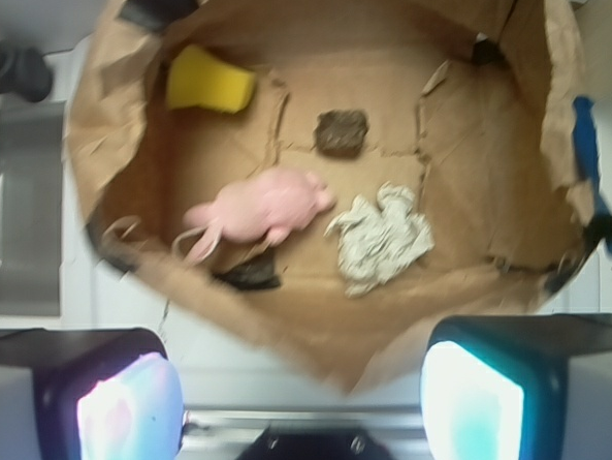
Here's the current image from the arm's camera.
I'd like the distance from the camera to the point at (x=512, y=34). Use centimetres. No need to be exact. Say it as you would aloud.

nineteen centimetres

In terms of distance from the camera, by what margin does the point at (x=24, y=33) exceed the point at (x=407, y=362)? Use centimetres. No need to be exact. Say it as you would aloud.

twelve centimetres

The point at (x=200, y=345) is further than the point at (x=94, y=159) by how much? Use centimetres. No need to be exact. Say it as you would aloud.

eleven centimetres

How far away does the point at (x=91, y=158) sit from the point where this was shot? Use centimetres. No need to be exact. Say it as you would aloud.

fourteen centimetres

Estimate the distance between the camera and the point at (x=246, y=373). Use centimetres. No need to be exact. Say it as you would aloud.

twenty-four centimetres

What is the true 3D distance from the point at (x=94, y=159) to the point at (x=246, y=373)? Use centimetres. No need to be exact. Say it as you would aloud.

eighteen centimetres

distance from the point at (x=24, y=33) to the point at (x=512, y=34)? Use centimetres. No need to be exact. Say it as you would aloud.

thirty-six centimetres

